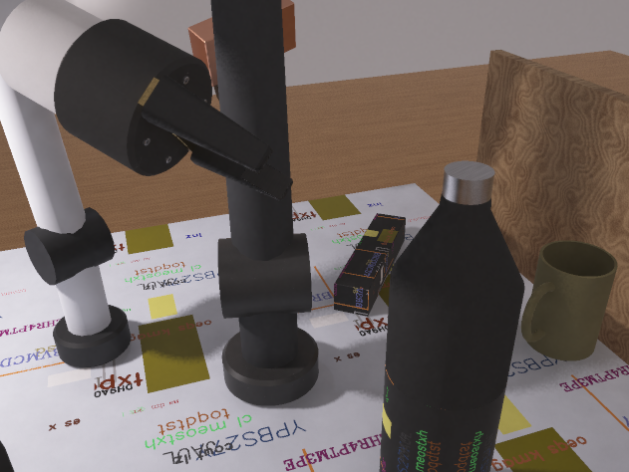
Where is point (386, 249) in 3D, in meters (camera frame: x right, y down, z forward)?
(0.097, 0.018, 0.819)

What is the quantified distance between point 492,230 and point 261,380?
12.66 inches

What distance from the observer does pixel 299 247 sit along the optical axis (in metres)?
0.577

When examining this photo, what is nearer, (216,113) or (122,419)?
(216,113)

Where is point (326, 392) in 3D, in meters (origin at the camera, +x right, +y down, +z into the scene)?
(0.013, 0.166, 0.641)

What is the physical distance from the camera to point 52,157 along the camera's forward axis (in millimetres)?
593

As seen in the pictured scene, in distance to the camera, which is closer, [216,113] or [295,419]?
[216,113]

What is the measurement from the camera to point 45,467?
562 millimetres

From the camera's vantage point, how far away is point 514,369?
668mm

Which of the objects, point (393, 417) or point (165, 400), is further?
point (165, 400)

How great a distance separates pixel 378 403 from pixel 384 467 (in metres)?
0.143

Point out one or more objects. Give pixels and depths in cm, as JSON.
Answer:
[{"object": "box", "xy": [369, 265], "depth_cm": 78.5}, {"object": "bottle", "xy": [447, 363], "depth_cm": 39.1}, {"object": "mug", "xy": [568, 300], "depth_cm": 64.3}]

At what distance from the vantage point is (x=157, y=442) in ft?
1.922

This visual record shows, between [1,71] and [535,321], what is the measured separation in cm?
57.4

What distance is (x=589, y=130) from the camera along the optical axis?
0.851 meters

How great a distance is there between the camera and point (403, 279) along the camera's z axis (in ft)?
1.295

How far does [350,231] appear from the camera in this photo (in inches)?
37.29

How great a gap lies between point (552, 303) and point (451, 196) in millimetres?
349
